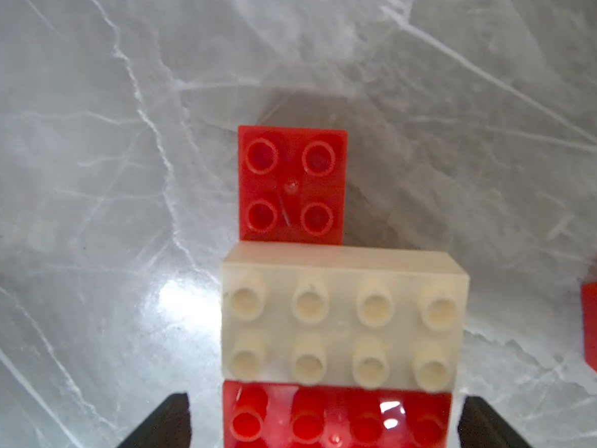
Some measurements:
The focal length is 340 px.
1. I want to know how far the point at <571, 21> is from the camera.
10.1 cm
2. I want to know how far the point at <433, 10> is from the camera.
10.4 cm
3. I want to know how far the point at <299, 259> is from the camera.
9.3 cm
